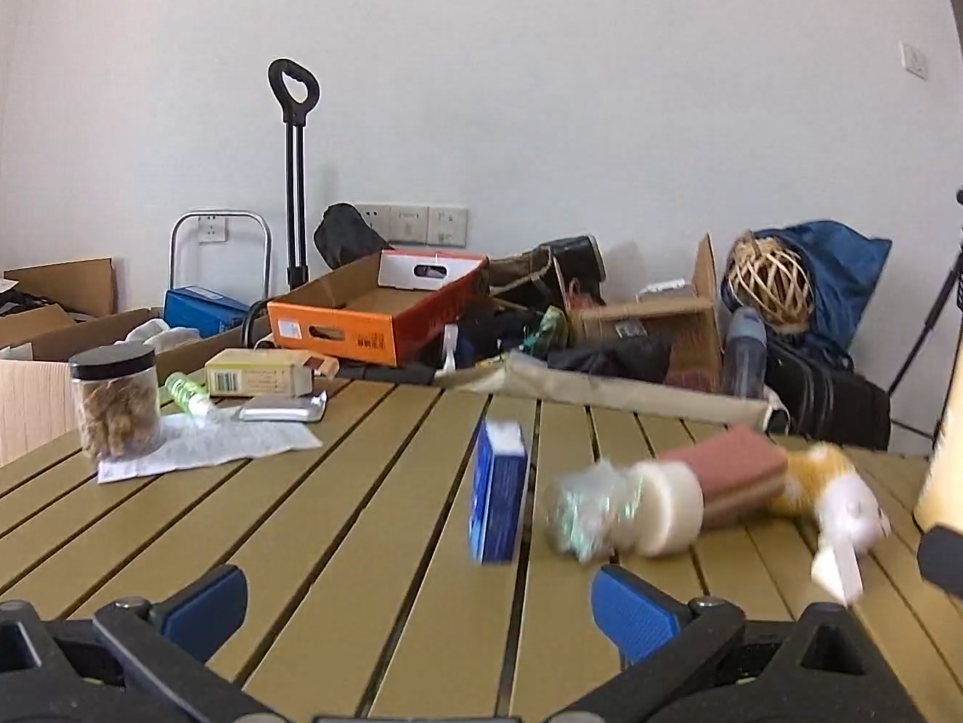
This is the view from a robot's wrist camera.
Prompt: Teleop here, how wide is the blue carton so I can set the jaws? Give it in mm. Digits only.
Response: 32

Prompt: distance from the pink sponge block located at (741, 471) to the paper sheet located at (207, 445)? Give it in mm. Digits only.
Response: 460

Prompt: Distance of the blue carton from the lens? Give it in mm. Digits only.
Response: 316

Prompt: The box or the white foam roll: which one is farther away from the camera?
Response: box

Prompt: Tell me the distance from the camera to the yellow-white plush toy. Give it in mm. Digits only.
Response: 332

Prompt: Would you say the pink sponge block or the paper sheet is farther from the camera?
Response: paper sheet

